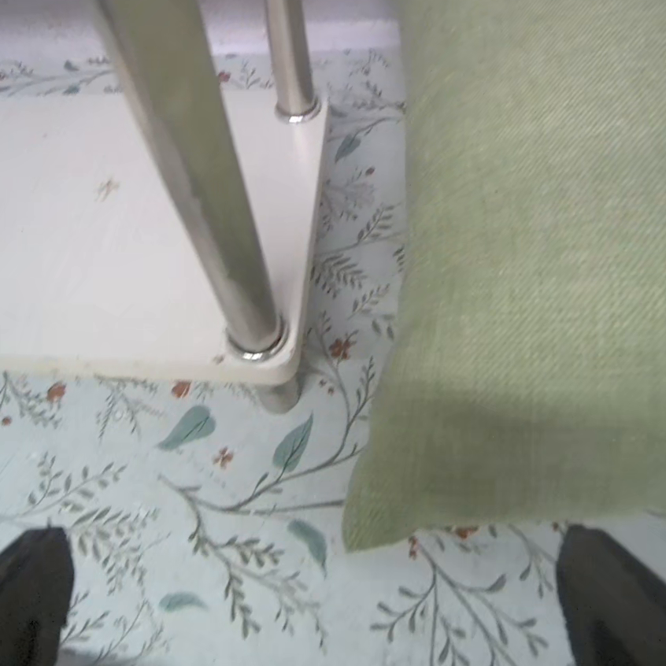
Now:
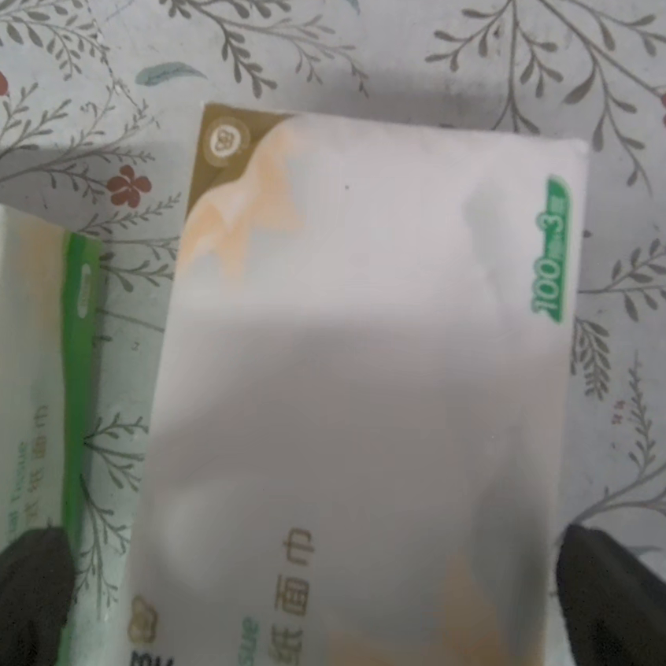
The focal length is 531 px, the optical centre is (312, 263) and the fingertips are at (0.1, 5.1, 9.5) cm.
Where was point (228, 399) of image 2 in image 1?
out of view
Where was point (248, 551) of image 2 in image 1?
out of view
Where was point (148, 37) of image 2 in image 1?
[175, 567]
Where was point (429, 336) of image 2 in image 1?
out of view
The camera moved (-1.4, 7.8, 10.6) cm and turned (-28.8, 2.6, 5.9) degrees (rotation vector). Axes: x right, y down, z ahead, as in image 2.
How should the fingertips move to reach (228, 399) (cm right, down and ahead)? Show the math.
In image 1: out of view, so can't triangulate
Estimated depth ≈ 10.5 cm
Right of the camera ≈ -1.7 cm
Down from the camera ≈ 2.5 cm
Offset = (right, down, depth) - fingertips = (-1.7, 2.5, 10.5) - (0.1, 5.1, 9.5) = (-1.8, -2.6, 1.0) cm
Is that point where the fingertips would close? no
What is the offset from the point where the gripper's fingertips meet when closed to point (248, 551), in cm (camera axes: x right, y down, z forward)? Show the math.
In image 1: out of view, so can't triangulate
Estimated depth ≈ 9.9 cm
Right of the camera ≈ -1.2 cm
Down from the camera ≈ 5.0 cm
Offset = (right, down, depth) - fingertips = (-1.2, 5.0, 9.9) - (0.1, 5.1, 9.5) = (-1.3, -0.1, 0.4) cm
Is that point where the fingertips would close? yes
